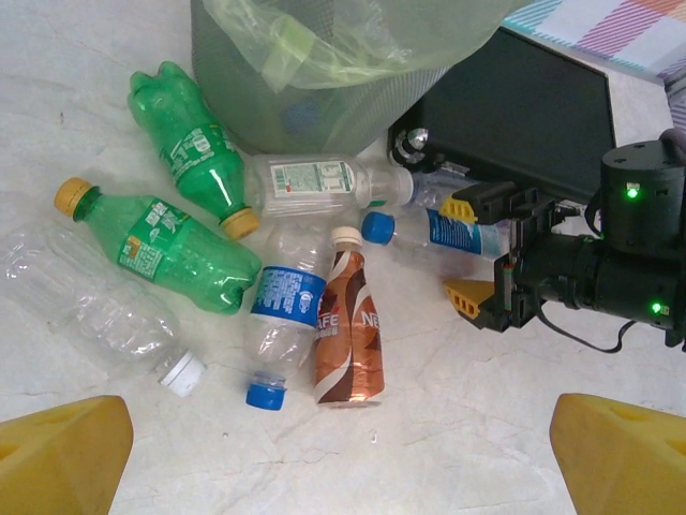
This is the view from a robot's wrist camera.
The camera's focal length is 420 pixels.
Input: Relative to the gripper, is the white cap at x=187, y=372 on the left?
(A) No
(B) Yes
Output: B
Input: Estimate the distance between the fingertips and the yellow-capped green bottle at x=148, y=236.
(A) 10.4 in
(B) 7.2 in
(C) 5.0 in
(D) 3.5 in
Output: A
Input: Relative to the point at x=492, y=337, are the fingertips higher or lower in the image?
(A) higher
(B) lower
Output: B
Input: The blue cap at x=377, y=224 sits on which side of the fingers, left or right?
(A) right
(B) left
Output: A
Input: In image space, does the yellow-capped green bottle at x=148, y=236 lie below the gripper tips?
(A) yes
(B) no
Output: B
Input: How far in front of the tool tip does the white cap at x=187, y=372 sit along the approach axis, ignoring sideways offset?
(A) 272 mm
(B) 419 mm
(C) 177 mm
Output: C
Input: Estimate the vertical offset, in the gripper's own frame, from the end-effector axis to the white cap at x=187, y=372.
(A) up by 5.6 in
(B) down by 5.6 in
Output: B
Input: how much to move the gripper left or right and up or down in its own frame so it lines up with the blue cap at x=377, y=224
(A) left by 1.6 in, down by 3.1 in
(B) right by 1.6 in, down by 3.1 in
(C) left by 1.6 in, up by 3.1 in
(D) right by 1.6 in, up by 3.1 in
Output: B
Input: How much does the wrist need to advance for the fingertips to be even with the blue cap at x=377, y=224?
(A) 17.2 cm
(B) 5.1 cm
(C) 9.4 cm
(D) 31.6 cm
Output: D
